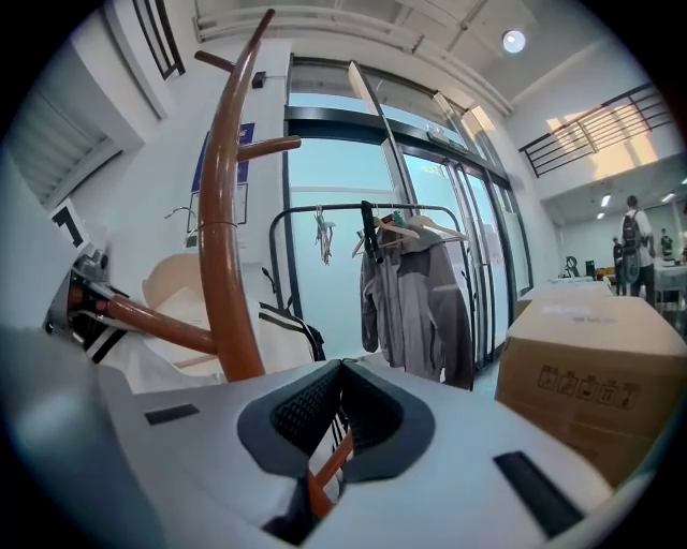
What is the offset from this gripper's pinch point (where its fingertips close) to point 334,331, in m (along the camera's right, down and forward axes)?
(-0.052, 0.285, 0.890)

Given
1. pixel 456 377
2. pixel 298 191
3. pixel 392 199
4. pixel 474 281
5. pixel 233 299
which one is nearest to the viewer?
pixel 233 299

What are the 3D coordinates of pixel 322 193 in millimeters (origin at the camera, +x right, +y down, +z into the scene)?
(-154, -622, 1094)

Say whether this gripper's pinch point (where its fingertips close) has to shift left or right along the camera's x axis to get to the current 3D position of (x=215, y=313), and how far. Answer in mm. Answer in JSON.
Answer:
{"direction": "left", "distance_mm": 91}

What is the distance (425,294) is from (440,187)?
1.434 metres

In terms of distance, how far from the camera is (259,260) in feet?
2.059

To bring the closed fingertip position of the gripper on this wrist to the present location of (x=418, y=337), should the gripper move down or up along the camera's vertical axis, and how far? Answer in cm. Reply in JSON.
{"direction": "down", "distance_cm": 21.5}

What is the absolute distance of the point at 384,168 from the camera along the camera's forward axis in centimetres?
126.7

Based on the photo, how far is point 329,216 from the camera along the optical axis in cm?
102.7

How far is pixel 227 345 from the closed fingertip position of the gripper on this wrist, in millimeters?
83

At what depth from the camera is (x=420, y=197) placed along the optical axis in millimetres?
1294

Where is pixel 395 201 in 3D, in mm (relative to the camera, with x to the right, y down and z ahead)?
(434, -651, 1244)

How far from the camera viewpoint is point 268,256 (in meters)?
0.640

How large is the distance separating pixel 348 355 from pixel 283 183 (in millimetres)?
1208

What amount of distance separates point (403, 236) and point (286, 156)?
1.001m

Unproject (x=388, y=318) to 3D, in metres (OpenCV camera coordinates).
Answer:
(0.226, 0.206, 0.796)

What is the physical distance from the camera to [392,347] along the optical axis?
30.99 inches

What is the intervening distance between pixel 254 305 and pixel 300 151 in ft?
4.487

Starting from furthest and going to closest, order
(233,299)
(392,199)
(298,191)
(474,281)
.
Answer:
(474,281) → (392,199) → (298,191) → (233,299)

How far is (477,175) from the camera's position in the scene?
5.281 feet

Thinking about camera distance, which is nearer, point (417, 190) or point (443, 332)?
point (443, 332)

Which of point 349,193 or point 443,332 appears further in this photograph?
point 349,193

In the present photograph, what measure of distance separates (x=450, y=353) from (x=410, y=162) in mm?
1645

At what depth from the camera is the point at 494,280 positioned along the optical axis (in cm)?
143.1

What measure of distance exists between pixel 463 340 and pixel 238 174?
1221 millimetres

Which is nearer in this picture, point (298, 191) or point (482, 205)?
point (298, 191)

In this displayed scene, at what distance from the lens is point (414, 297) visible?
2.228 ft
